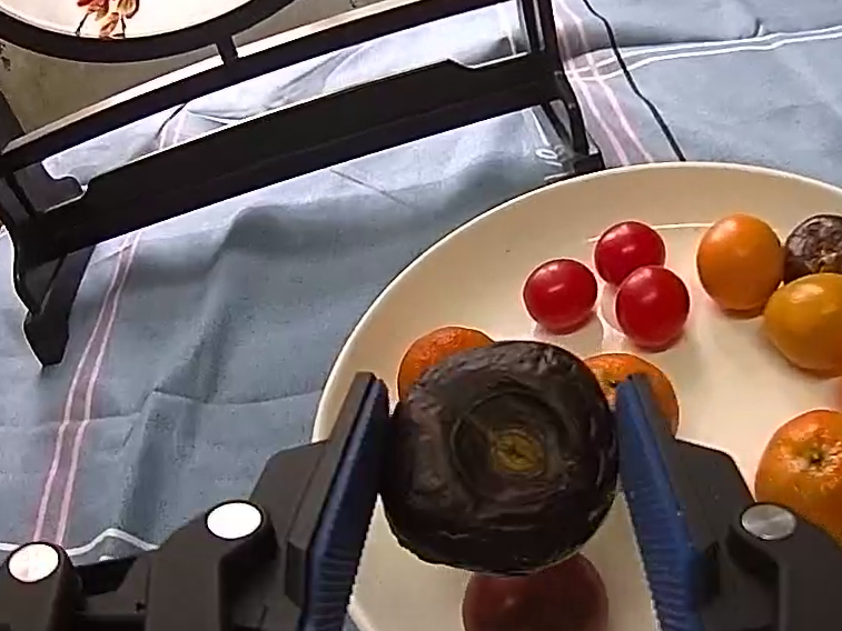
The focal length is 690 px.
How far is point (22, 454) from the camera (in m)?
0.284
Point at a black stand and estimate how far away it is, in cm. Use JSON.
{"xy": [53, 218], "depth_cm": 37.6}
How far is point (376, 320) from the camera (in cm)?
27.5
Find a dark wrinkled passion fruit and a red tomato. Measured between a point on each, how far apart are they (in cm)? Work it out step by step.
Dark wrinkled passion fruit: at (505, 453), depth ≈ 11.2 cm
Red tomato: at (653, 298), depth ≈ 26.0 cm
Difference across the image ≈ 6.0 cm
Depth difference = 26.0 − 11.2 = 14.8 cm
Total distance = √(difference across the image² + depth difference²) = √(6.0² + 14.8²) = 16.0 cm
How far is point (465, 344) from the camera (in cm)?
24.4
